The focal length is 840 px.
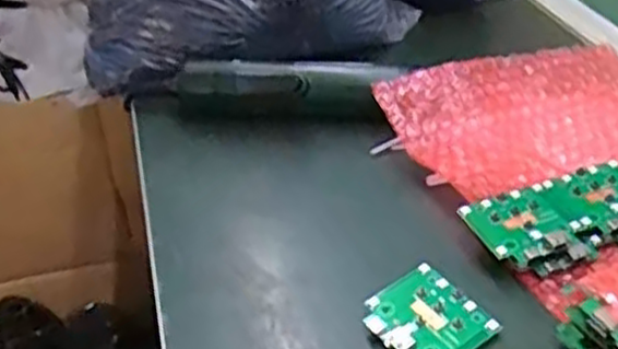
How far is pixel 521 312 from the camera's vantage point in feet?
1.473

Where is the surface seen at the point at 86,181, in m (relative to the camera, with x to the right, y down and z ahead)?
(-0.270, 0.008, 1.038)

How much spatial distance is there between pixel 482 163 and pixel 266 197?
150 mm

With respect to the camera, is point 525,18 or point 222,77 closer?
point 222,77

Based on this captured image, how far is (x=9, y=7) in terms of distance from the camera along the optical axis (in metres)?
1.079

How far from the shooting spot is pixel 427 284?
451 millimetres

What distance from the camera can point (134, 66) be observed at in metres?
0.692

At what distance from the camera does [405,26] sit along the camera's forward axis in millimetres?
789

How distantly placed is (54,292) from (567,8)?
689 millimetres

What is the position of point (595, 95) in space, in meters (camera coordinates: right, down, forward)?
(0.209, -0.057, 0.611)

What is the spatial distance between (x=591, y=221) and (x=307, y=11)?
32.0 cm

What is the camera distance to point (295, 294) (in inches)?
18.85

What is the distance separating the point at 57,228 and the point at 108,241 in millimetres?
66

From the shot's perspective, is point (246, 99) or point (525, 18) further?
point (525, 18)

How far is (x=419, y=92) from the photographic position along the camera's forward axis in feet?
1.917

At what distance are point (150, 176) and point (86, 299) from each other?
52.2 cm

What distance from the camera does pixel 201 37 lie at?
689mm

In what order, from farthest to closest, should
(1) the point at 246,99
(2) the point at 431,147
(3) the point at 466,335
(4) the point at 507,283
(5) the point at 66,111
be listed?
1. (5) the point at 66,111
2. (1) the point at 246,99
3. (2) the point at 431,147
4. (4) the point at 507,283
5. (3) the point at 466,335

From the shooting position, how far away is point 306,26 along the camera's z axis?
0.716 m

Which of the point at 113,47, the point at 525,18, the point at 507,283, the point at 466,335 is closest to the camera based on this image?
the point at 466,335

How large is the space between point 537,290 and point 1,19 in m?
0.846

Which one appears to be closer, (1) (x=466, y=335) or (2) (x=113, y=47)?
(1) (x=466, y=335)

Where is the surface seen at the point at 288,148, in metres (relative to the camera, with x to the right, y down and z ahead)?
(-0.015, -0.019, 0.615)
